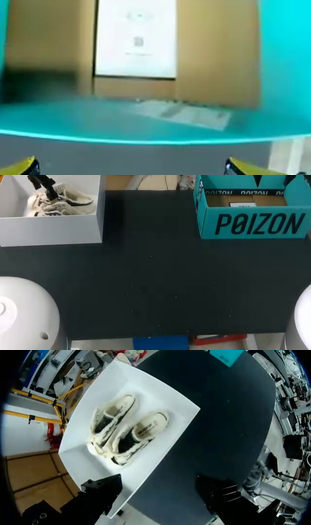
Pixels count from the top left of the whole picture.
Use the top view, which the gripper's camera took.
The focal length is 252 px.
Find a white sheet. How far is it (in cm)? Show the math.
Pixel: (135, 20)
Edges: (96, 19), (175, 22)
Size in pixels = sqrt((175 - 96)^2 + (22 - 19)^2) = 79 px
Physical size ≈ 11.2 cm
Depth = focal length * physical size / size in pixels = 252 * 11.2 / 79 = 35.7 cm
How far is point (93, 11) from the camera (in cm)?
34.5
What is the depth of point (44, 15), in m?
0.343
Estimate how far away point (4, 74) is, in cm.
33.9
